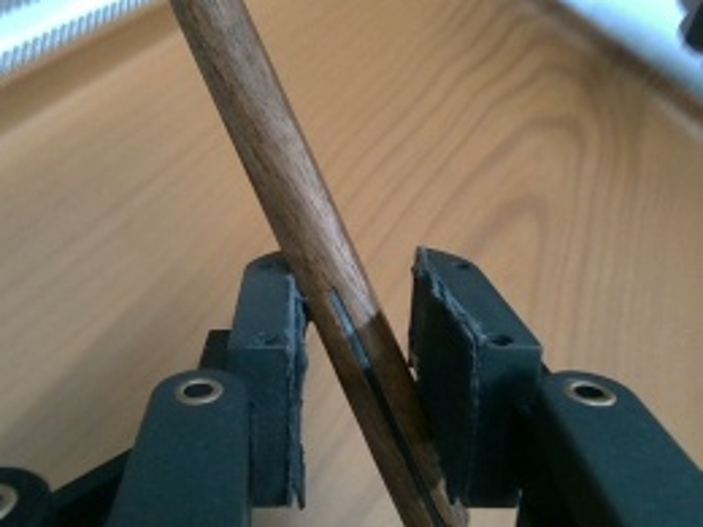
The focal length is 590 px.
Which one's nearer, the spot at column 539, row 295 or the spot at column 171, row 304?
The spot at column 171, row 304
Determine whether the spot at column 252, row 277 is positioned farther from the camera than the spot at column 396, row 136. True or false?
False
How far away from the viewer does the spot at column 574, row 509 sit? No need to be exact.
6 centimeters
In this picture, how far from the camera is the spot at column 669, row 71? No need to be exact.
38 centimeters
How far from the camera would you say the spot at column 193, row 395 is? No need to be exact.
7 centimeters
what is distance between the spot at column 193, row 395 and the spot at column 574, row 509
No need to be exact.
4 centimeters
